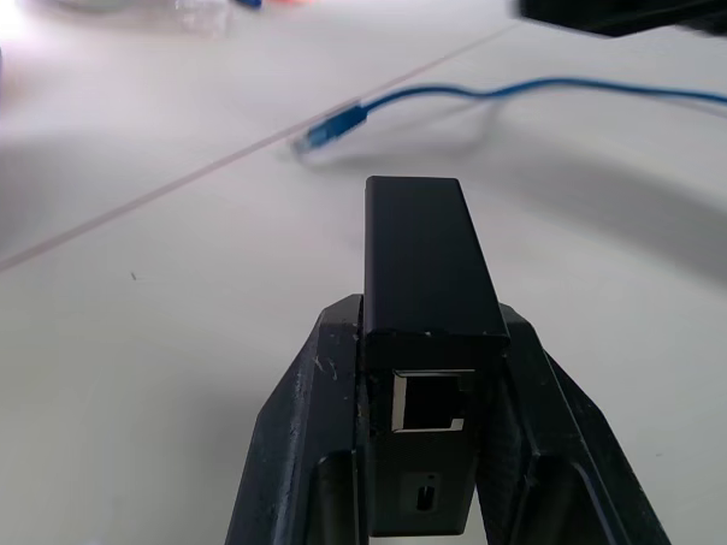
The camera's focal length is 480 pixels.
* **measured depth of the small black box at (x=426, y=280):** 71 mm
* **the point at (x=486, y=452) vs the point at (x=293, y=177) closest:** the point at (x=486, y=452)
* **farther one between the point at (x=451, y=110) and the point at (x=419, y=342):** the point at (x=451, y=110)
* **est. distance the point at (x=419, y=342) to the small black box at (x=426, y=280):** 11 mm
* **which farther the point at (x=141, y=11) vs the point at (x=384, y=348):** the point at (x=141, y=11)
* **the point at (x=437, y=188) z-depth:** 91 mm
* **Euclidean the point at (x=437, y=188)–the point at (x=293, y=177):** 139 mm
